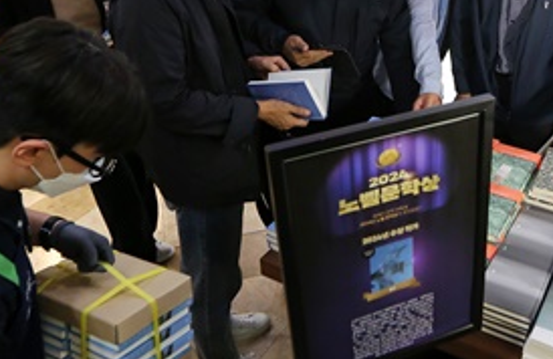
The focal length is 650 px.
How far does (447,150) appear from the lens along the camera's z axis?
112cm

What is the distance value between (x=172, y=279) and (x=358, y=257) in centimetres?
42

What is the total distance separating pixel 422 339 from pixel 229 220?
762mm

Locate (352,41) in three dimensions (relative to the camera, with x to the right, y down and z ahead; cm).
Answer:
(25, -46, 208)

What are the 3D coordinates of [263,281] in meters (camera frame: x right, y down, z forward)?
(-0.04, 0.42, 2.79)

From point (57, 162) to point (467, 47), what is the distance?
5.34 ft

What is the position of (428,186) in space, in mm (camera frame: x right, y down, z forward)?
(273, 12, 1133)

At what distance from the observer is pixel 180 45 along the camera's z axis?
1517mm

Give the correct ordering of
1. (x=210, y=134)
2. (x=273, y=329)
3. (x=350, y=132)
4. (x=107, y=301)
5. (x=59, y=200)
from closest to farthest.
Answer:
(x=350, y=132), (x=107, y=301), (x=210, y=134), (x=273, y=329), (x=59, y=200)

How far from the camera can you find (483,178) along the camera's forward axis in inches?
46.1

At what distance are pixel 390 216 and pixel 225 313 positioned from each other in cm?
111

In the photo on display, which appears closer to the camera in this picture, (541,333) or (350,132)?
(350,132)

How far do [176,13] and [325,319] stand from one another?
78 cm

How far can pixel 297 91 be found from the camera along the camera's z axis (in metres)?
1.70

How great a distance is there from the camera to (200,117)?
158 cm

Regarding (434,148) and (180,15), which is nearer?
(434,148)

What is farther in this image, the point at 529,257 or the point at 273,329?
the point at 273,329

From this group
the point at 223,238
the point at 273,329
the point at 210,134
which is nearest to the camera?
the point at 210,134

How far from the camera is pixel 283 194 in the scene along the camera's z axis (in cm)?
103

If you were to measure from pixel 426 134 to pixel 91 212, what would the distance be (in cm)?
246

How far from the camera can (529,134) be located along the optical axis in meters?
2.27

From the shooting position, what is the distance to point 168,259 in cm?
291

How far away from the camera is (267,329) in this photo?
250 centimetres
